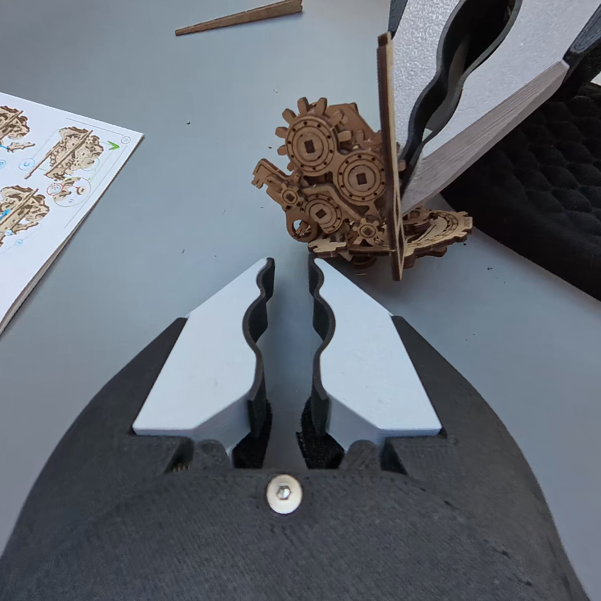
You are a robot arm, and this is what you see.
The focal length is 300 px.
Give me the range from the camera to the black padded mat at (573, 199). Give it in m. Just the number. 0.158
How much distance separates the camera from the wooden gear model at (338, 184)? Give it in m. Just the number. 0.109
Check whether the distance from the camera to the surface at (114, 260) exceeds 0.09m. Yes.
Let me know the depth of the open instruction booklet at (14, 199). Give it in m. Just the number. 0.178
